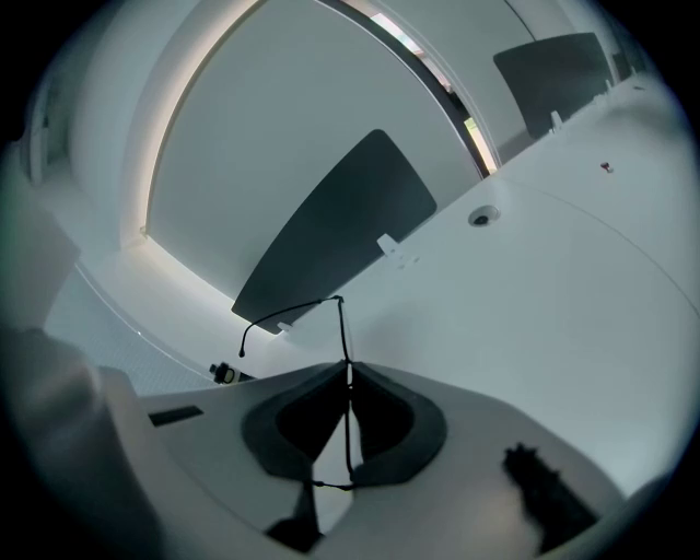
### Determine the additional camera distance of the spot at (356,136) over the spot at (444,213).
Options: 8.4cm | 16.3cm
8.4cm

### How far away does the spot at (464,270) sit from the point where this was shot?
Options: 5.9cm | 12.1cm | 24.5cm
24.5cm

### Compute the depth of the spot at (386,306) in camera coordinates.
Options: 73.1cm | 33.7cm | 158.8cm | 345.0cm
33.7cm

